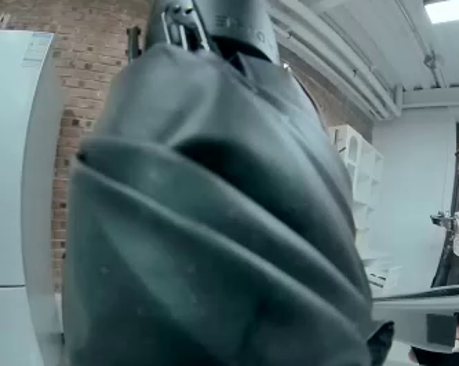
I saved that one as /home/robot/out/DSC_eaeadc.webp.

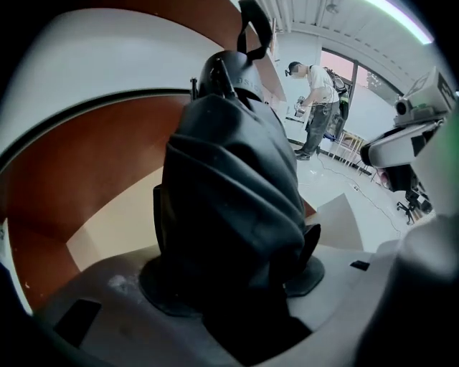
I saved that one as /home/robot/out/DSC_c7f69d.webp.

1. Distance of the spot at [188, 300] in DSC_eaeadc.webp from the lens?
58 mm
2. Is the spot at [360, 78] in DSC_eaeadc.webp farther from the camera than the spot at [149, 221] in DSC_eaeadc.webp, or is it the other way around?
the spot at [360, 78] in DSC_eaeadc.webp
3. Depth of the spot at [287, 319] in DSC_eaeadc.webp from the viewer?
59 mm
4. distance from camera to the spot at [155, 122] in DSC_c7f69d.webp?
109 mm
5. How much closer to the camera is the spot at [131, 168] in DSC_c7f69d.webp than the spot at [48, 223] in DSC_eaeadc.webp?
707 mm
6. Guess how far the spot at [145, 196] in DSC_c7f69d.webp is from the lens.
132 mm
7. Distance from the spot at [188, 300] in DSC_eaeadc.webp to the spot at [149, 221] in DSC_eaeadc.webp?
28 mm
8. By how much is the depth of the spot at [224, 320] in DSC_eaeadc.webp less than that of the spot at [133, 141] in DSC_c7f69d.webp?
42 mm
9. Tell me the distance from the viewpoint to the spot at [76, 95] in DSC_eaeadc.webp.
1023 mm
